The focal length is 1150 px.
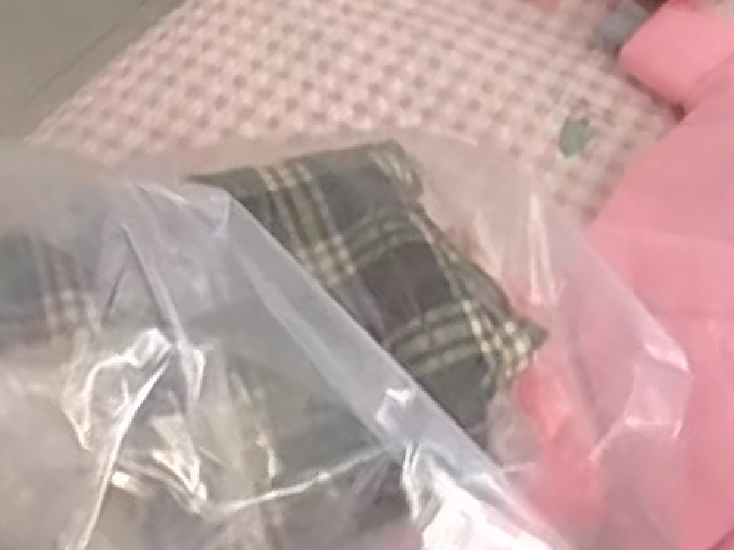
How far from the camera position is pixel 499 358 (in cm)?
51.3

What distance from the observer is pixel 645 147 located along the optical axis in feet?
2.982

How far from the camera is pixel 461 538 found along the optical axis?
1.412 ft

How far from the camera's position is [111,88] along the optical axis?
2.975 feet

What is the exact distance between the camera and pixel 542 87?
3.126ft

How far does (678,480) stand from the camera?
2.133 ft

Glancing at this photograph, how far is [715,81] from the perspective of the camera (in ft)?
3.041

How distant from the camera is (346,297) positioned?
1.756 ft

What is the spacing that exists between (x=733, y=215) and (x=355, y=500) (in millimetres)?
377

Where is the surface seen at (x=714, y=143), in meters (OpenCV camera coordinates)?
(0.249, -0.096, 0.841)

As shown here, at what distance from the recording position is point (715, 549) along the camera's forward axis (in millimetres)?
651

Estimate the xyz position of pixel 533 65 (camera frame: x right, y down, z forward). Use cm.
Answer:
(13.9, -17.7, 96.9)

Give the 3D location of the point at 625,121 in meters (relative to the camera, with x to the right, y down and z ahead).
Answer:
(0.207, -0.125, 0.933)
